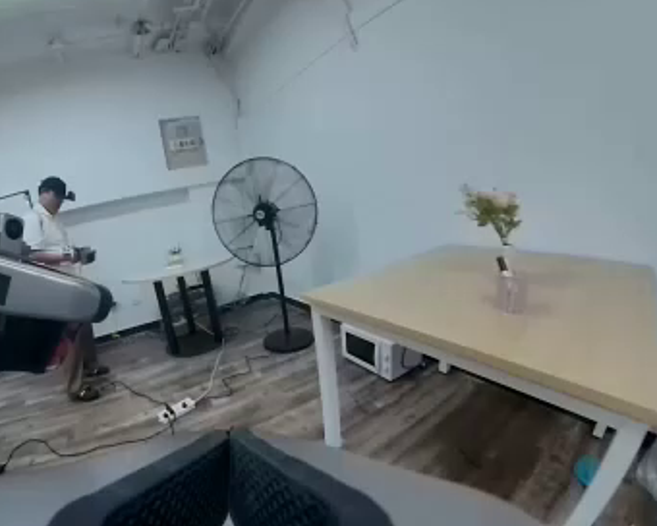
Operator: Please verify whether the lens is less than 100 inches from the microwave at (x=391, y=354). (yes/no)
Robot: yes
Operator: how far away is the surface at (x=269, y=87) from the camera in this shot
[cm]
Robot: ~247.8 centimetres
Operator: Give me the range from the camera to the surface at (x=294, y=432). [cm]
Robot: ~137.0 centimetres
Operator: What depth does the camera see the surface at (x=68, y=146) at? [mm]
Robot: ~1913 millimetres
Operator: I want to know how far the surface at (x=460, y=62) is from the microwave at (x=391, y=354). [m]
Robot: ~1.574 metres
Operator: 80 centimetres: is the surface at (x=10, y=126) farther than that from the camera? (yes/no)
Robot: yes
